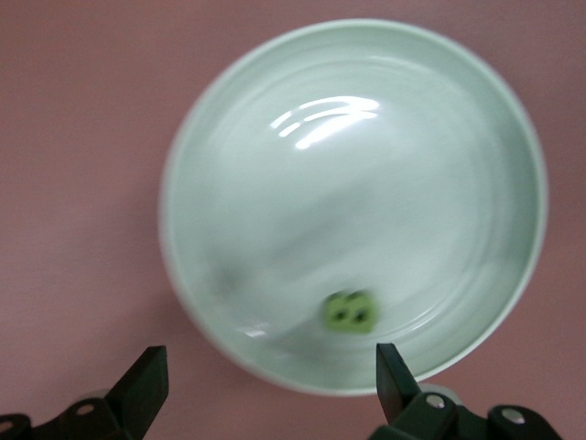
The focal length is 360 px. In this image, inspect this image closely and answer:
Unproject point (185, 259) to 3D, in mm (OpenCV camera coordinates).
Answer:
(-59, 21, 192)

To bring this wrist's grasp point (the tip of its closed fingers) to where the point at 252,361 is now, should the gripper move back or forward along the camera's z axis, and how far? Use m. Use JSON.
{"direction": "forward", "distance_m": 0.035}

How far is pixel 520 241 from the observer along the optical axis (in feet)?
0.630

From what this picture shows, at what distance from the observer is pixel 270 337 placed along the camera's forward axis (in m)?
0.208

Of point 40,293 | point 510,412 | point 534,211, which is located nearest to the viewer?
point 510,412

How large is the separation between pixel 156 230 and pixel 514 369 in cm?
24.6

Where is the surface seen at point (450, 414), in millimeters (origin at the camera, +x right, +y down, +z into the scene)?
(43, 54, 98)

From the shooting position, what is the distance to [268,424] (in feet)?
0.782

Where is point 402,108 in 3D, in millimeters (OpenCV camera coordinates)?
(59, -62, 193)

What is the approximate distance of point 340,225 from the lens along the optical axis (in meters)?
0.208

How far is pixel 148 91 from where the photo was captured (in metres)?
0.197

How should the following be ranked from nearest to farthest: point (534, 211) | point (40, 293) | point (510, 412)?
point (510, 412) < point (534, 211) < point (40, 293)

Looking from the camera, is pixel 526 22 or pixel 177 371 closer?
pixel 526 22

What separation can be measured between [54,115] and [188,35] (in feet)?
0.292

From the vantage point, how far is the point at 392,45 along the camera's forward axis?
0.176 m

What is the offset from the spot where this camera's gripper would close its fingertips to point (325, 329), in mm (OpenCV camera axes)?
(29, 6, 52)

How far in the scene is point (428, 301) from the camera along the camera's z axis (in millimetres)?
215

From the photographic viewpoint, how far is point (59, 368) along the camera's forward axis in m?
0.231

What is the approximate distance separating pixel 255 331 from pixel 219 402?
7.0 centimetres

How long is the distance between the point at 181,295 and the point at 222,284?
0.036m

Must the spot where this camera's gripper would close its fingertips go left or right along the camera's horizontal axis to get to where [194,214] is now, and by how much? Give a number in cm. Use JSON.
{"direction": "left", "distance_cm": 4.4}

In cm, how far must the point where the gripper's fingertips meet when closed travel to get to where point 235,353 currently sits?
4.3

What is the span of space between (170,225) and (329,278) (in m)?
0.096

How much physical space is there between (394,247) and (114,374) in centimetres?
19.8

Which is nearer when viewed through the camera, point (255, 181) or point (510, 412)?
point (510, 412)

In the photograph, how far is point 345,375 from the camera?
209 mm

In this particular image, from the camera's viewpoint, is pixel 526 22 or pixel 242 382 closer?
pixel 526 22
